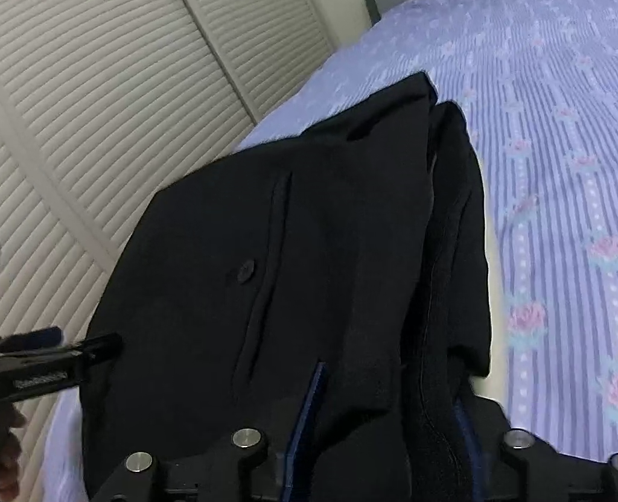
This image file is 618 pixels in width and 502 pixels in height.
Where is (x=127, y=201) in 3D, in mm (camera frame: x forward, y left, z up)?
(1130, 612, 164)

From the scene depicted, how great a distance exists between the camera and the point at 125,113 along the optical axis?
44.29 inches

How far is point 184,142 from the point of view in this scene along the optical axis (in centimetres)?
131.8

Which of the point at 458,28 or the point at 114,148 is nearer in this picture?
the point at 458,28

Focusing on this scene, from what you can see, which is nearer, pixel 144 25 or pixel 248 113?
pixel 144 25

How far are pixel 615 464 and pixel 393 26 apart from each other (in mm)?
1223

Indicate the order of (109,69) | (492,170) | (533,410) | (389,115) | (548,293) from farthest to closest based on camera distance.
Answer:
(109,69)
(492,170)
(389,115)
(548,293)
(533,410)

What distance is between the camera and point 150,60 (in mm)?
1187

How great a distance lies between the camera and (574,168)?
20.4 centimetres

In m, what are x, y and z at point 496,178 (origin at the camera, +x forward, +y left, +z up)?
(0.239, -0.132, 0.053)

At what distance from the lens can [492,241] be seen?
20.1 cm

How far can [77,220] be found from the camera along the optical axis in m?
0.990

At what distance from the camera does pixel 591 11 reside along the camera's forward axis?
0.425 m

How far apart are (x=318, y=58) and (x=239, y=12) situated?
1.948 feet

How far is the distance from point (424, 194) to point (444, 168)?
2.9 cm

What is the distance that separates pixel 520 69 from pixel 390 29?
2.498 ft

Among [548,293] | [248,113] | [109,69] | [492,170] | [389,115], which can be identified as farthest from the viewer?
[248,113]

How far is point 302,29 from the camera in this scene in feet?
6.024

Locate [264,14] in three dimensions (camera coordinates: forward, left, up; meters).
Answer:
(1.619, 0.285, 1.189)

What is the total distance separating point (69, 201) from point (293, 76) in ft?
4.176

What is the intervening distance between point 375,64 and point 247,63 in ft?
3.741

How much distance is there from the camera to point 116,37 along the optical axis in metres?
1.064

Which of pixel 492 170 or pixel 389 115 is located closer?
pixel 389 115
